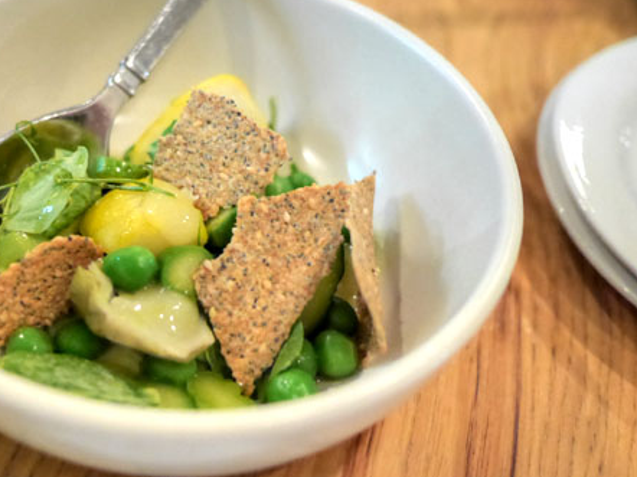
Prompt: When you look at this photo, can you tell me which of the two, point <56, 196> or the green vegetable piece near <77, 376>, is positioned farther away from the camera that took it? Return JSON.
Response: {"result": "point <56, 196>"}

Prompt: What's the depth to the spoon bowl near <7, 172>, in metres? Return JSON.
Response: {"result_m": 0.276}

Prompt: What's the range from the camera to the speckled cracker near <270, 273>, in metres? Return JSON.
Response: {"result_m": 0.245}

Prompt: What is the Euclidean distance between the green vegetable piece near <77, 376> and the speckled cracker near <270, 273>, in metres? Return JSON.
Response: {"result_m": 0.053}

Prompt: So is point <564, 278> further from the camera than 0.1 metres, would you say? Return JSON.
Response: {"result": true}

